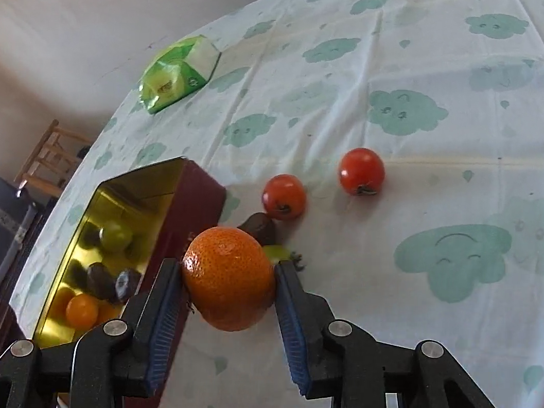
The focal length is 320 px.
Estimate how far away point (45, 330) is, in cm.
28.8
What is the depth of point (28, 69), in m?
1.905
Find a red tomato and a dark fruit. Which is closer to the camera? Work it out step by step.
Red tomato: at (360, 167), depth ≈ 18.2 cm
Dark fruit: at (260, 226), depth ≈ 20.4 cm
Compare the depths: 18.2 < 20.4
Closer to the camera: red tomato
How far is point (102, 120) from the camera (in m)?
2.119
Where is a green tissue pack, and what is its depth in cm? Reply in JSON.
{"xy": [182, 68], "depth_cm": 44.7}
